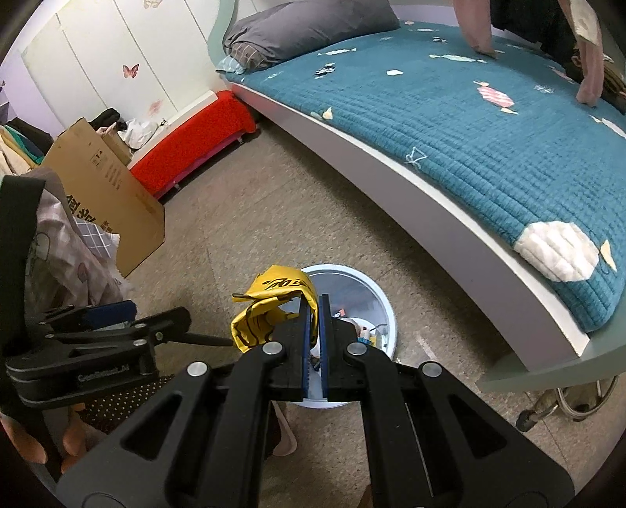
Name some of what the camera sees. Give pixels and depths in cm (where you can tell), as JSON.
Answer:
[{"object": "grey pillow", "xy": [308, 27]}, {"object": "folded yellow plastic bag", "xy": [270, 305], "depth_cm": 11.9}]

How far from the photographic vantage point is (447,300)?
56.0 cm

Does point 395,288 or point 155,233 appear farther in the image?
point 155,233

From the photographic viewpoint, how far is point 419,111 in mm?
331

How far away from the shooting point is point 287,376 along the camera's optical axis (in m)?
0.070

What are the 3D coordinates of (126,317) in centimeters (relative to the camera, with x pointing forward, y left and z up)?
(15.9, 16.9, -6.9)

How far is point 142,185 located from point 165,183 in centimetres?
15.7

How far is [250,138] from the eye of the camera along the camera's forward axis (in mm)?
1435

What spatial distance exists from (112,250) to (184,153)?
0.976m

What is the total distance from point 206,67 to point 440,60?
58.00 inches

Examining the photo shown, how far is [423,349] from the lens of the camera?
1.701 ft

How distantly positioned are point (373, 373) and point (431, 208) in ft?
0.895

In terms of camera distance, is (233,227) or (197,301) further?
(233,227)

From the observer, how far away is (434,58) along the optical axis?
1.608 feet

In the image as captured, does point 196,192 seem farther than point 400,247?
Yes

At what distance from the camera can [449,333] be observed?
51.3 cm

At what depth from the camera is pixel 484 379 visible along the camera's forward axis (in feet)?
1.343

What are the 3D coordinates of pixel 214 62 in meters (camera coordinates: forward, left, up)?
(1.191, 0.671, 1.200)
